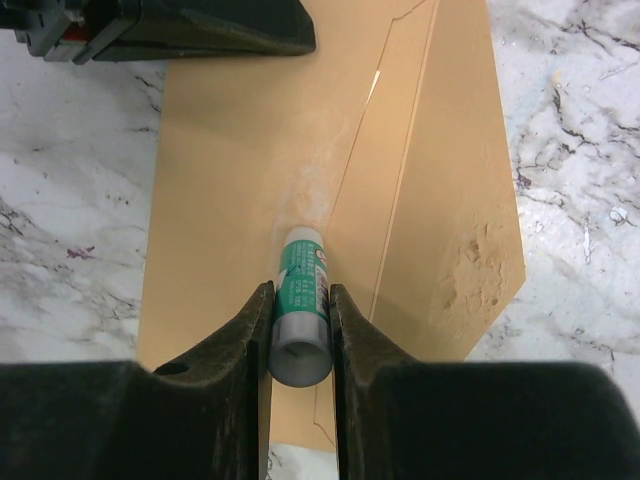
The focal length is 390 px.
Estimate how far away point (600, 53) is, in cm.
16.3
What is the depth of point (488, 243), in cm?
17.9
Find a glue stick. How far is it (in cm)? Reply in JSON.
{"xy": [301, 362], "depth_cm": 11.7}
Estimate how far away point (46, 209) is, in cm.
18.7
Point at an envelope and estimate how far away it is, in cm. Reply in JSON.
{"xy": [367, 140], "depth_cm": 17.2}
